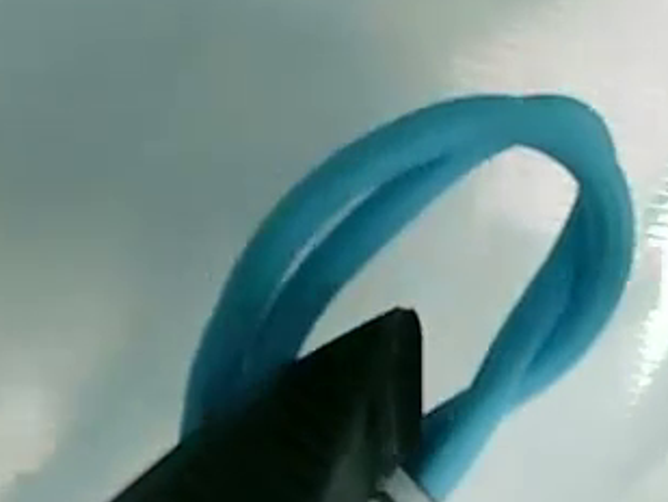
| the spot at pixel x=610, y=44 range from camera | 6.4 in. |
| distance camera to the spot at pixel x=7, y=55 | 5.4 in. |
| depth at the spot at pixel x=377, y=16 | 5.9 in. |
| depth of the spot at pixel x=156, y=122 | 5.6 in. |
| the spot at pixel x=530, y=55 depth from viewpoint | 6.3 in. |
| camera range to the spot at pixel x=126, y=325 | 5.9 in. |
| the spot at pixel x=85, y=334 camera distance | 5.8 in. |
